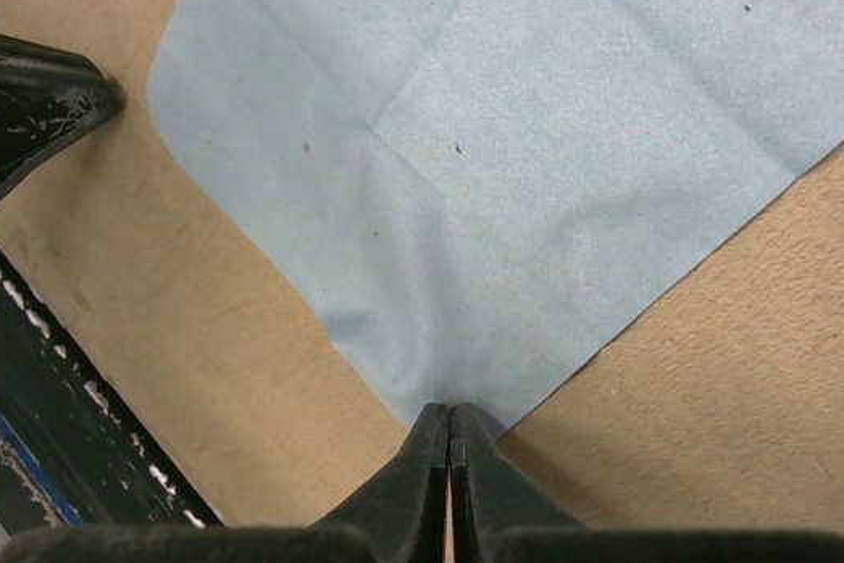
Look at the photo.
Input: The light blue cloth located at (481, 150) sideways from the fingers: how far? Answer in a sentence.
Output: It comes to 0.7 cm right.
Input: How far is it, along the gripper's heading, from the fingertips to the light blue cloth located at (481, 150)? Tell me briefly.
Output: Around 3.4 cm forward.
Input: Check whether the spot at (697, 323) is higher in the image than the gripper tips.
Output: Yes.
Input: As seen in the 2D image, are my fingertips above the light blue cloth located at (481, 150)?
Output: No.
